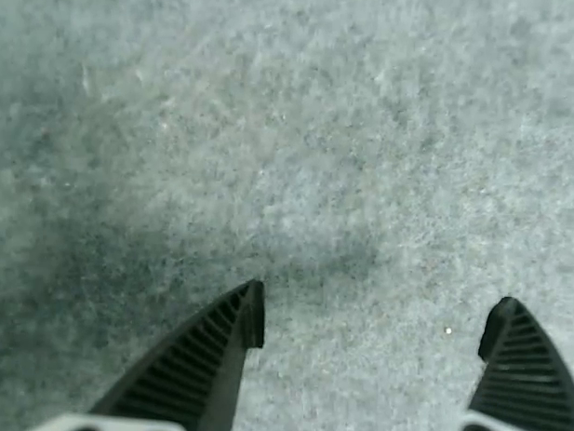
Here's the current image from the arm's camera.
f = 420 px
I'd like the distance from the camera to the spot at (34, 119). Give it in inches. Number only.
6.6
Estimate depth: the spot at (119, 23). Give it in inches. Number only.
6.7
distance camera the spot at (439, 151)
Give it in inches. Number only.
6.3
Estimate the camera's range to the spot at (189, 352). Give it in inches. Number only.
3.6
Can you tell how far the spot at (167, 57) is from the camera? Give it in inches. Number only.
6.6
distance from camera to the spot at (468, 328)? Give it in inches. Number only.
6.0
At what distance from the camera does the spot at (313, 381) appear? Give it in inches. Number only.
6.0
How far is the spot at (439, 151) away from the spot at (468, 328)? Give it in inches. Number only.
2.6
